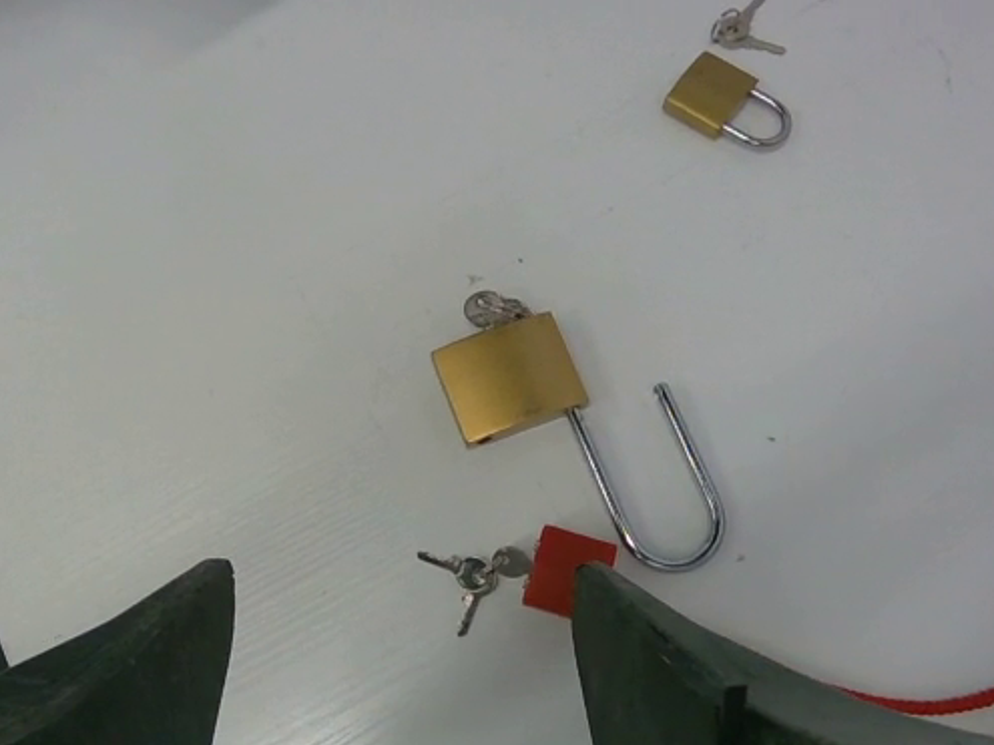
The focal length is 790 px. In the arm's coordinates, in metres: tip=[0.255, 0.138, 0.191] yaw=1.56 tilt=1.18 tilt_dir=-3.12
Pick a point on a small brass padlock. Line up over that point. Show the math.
Small brass padlock: at (711, 89)
Where the gripper would land: (437, 664)
Error right in the image ≈ 0.137 m
Error up in the image ≈ 0.269 m
Image right, in the arm's axes = (cos(yaw), sin(yaw)) = (cos(1.56), sin(1.56)) = (0.011, 1.000)
Image up, in the arm's axes = (-sin(yaw), cos(yaw)) = (-1.000, 0.011)
Move = error right × image right + error up × image up = 0.137 × (0.011, 1.000) + 0.269 × (-1.000, 0.011) = (-0.267, 0.140) m
Target = tip + move = (0.255, 0.138) + (-0.267, 0.140) = (-0.012, 0.278) m
Distance to move = √((-0.267)² + 0.140²) = 0.301 m
Lined up before moving (within 0.02 m)? 0.301 ≥ 0.02, so no
